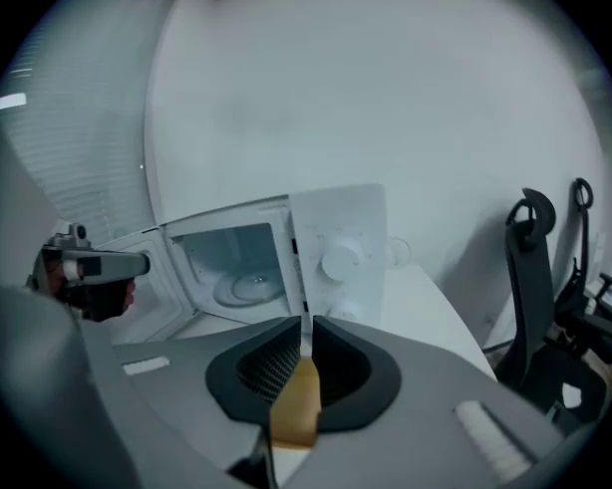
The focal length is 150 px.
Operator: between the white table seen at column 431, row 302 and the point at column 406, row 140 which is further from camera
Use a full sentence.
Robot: Depth comparison of the white table seen at column 431, row 302 and the point at column 406, row 140: the farther is the point at column 406, row 140.
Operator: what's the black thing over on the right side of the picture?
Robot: it's a black office chair.
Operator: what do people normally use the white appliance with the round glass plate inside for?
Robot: heating up food
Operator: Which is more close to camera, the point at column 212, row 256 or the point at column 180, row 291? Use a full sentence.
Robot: The point at column 212, row 256 and the point at column 180, row 291 differ in depth, and the closer of them is the point at column 180, row 291.
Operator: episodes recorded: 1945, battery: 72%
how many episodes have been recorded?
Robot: 1945 episodes
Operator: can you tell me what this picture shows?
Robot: a gripper's view of an open white microwave on a white table against a plain wall, with a hand holding a grey device on the left and dark office chairs on the right.
